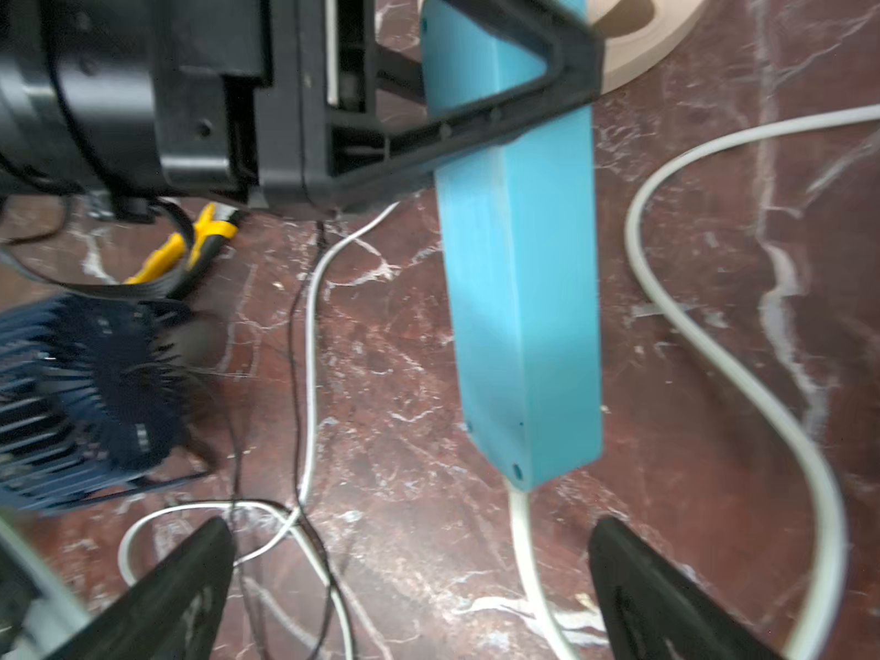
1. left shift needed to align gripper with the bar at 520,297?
No.
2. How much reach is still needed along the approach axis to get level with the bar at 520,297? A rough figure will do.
38 mm.
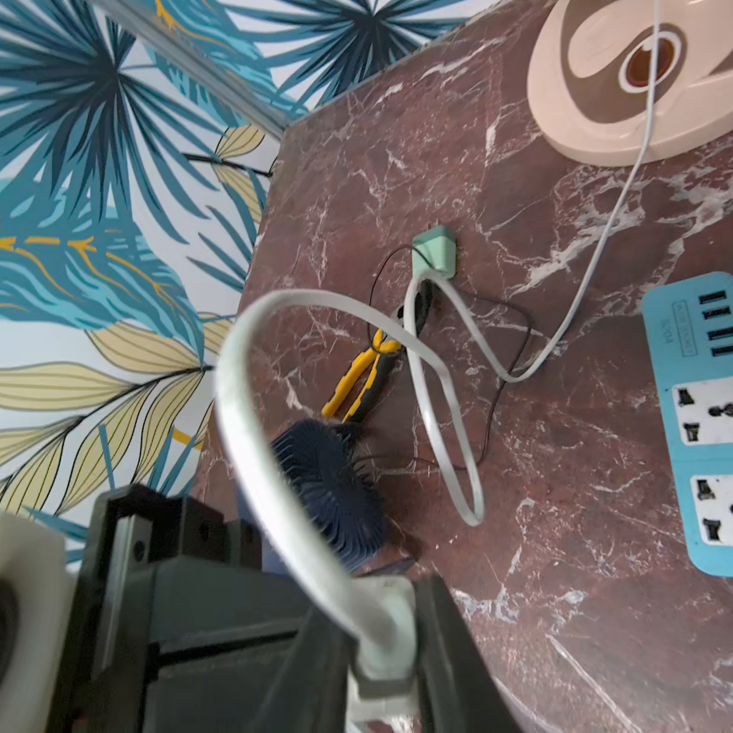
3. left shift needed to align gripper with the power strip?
No.
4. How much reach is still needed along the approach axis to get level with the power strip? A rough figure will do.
127 mm.
